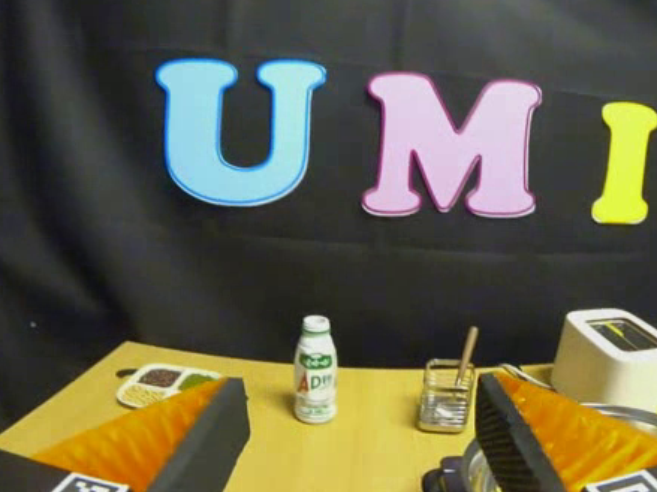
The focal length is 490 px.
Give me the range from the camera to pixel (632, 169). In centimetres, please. Approx. 88.7 centimetres.
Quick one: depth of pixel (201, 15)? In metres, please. Approx. 0.831 metres.
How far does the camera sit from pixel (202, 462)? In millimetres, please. Approx. 112 millimetres.
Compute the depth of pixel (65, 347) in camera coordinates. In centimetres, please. Approx. 91.3 centimetres.
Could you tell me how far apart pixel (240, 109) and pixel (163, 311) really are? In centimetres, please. Approx. 48.7 centimetres.
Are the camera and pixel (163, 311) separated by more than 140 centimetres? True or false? False.
